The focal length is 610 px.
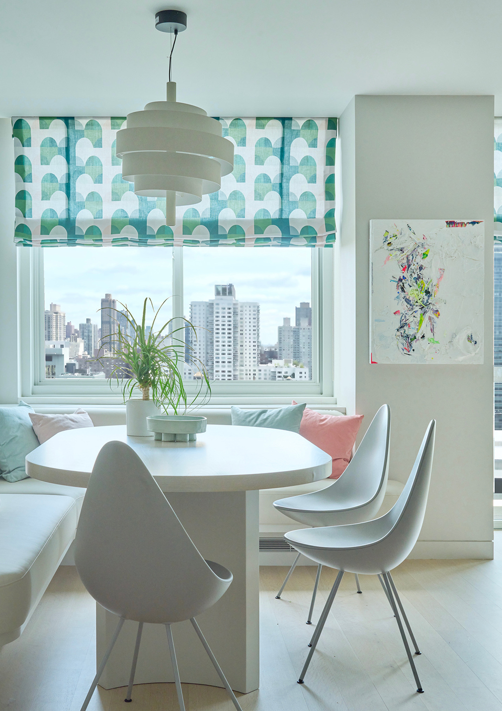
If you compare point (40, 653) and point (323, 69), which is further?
point (323, 69)

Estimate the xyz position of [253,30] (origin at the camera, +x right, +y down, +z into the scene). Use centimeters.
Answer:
(1, -152, 285)

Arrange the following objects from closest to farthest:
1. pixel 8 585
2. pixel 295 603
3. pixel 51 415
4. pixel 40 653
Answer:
pixel 8 585
pixel 40 653
pixel 295 603
pixel 51 415

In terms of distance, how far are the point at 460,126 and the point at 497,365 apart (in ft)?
5.24

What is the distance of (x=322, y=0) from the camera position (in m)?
2.61

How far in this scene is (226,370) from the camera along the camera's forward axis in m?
4.31

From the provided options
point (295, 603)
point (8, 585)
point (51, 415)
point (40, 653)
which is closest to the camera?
point (8, 585)

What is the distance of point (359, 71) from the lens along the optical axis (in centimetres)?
332

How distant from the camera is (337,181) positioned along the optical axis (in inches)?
163

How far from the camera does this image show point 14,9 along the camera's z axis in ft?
8.74

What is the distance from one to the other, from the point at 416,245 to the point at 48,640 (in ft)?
9.26

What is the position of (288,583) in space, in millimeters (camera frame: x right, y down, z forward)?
(190, 1173, 3149)

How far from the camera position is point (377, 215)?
3.69 m

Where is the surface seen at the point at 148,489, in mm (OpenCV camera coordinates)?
(-253, 332, 1513)

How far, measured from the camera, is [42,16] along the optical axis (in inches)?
107

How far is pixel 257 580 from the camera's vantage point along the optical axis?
209 cm

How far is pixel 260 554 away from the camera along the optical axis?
3422 mm

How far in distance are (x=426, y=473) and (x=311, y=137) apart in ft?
9.07

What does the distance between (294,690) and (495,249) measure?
323 centimetres

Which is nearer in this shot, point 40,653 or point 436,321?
point 40,653

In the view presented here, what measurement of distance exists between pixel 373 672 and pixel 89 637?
3.75 ft

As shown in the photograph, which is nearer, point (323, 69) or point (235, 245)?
point (323, 69)

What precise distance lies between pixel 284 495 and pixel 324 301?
155cm
